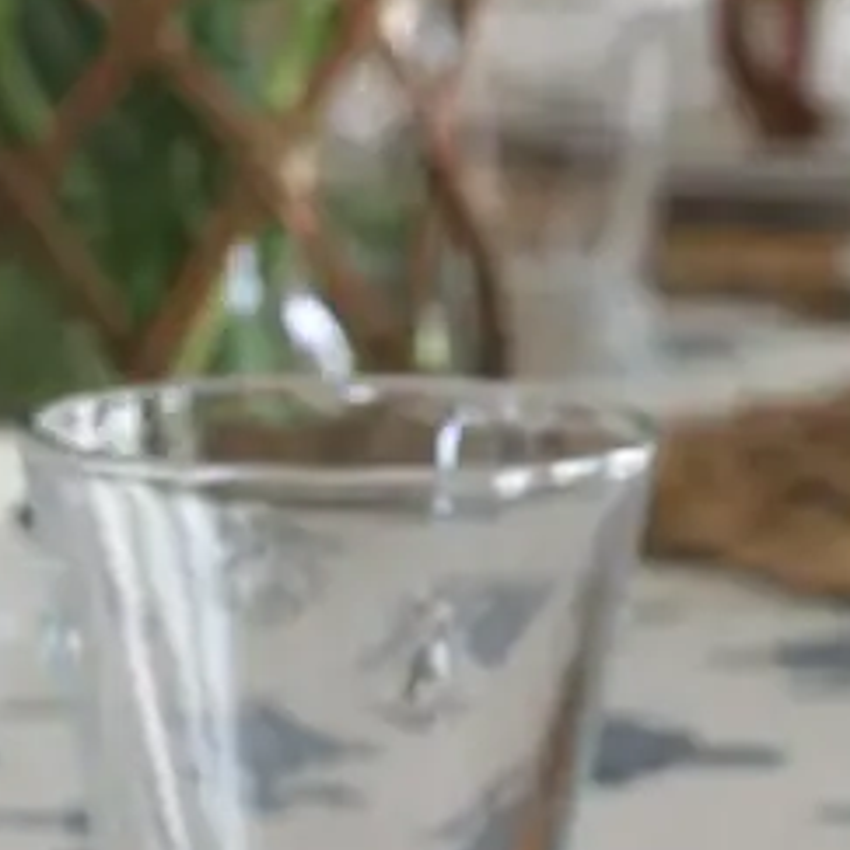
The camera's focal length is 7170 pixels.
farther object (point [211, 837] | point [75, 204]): Point [75, 204]
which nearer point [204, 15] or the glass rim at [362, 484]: The glass rim at [362, 484]
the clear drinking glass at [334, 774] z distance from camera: 37.6 inches
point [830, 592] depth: 53.4 inches
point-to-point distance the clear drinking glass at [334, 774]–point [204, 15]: 15.4 inches
